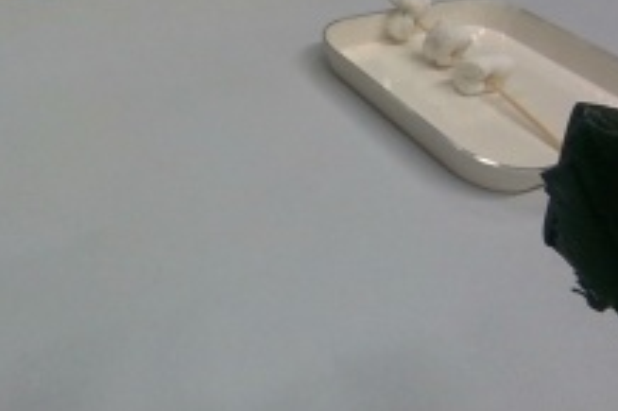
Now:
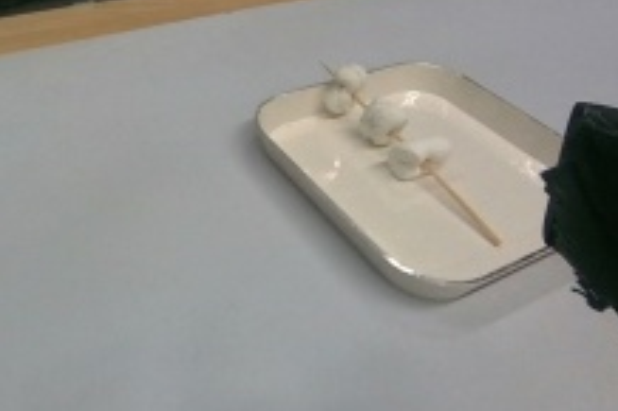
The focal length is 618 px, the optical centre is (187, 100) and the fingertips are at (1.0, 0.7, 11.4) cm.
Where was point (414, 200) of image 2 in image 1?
[478, 113]
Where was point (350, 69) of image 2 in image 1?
out of view
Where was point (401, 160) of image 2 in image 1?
[464, 75]
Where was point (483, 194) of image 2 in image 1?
[546, 109]
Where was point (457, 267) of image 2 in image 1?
[525, 166]
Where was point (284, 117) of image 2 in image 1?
[350, 38]
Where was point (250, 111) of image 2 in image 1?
[315, 35]
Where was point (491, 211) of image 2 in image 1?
[555, 122]
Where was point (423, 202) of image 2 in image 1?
[488, 115]
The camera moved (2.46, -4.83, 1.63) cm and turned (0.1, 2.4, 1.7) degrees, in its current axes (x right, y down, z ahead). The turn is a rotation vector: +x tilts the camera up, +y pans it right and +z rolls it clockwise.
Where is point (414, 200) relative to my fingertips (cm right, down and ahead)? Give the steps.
Same point in image 1: (478, 113)
Lens distortion: small
Corrected for the turn = (478, 113) rotated by (-0.1, -2.4, -1.7) degrees = (447, 106)
Disparity in y = 106 − 200 = -94 px
Pixels from centre = 106 − 100 = 6 px
Depth = (focal length × move down − pixels from centre × move ahead) ÷ disparity = (618 × (-4.83) − 6 × 1.63) ÷ (-94) = (-2984.94 − 9.78) ÷ (-94) = -2994.72 ÷ (-94) = 31.9 cm
Right of the camera = (x − centre x) × depth ÷ focal length = (414 − 187) × 31.9 ÷ 618 = 11.7 cm
Down from the camera = (y − centre y) × depth ÷ focal length = (200 − 100) × 31.9 ÷ 618 = 5.2 cm
From the fingertips = (right, down, depth) − fingertips = (11.7, 5.2, 31.9) − (1.0, 0.7, 11.4) = (10.7, 4.5, 20.5) cm
Would closing now pinch that exact spot? no
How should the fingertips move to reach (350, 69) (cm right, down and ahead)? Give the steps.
Same point in image 1: out of view, so can't triangulate
Depth ≈ 36.7 cm
Right of the camera = (x − centre x) × depth ÷ focal length = (350 − 187) × 36.7 ÷ 618 = 9.7 cm
Down from the camera = (y − centre y) × depth ÷ focal length = (69 − 100) × 36.7 ÷ 618 = -1.8 cm
From the fingertips = (right, down, depth) − fingertips = (9.7, -1.8, 36.7) − (1.0, 0.7, 11.4) = (8.7, -2.5, 25.3) cm
Would closing now pinch that exact spot? no
